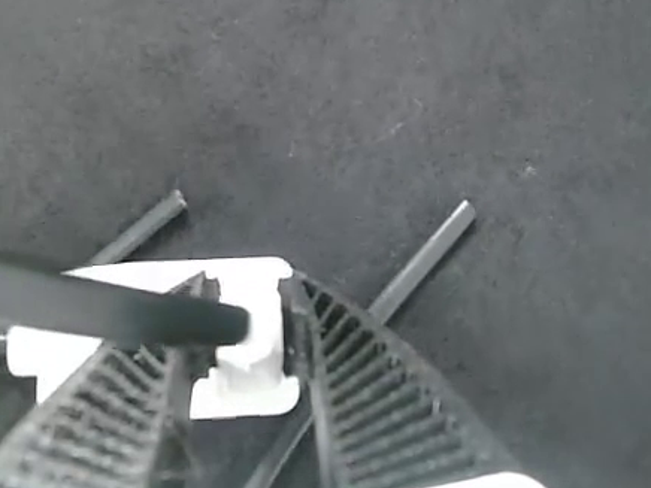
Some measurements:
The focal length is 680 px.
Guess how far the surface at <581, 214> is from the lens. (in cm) 15.1 centimetres
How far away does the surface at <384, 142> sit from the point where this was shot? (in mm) 154 millimetres
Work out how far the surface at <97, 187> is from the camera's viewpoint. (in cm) 15.3 centimetres
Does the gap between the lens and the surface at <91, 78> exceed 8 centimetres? yep
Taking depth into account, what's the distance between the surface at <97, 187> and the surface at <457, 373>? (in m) 0.089 metres
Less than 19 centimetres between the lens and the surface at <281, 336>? yep
